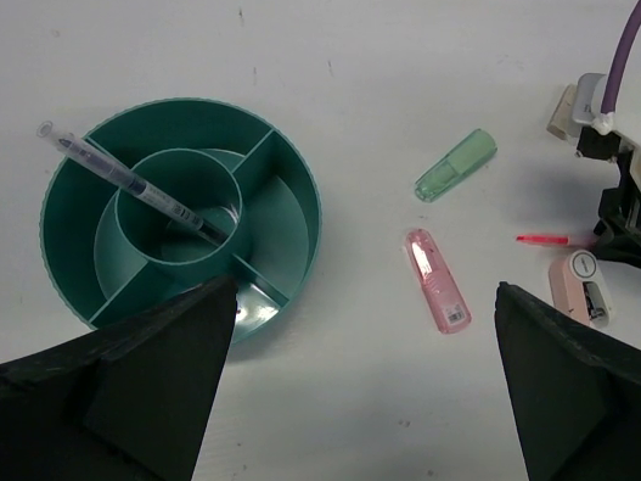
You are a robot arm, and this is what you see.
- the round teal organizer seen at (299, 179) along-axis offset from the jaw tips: 145 mm
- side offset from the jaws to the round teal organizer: 49 mm to the left
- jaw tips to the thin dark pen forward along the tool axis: 84 mm
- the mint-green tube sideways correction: 67 mm to the right
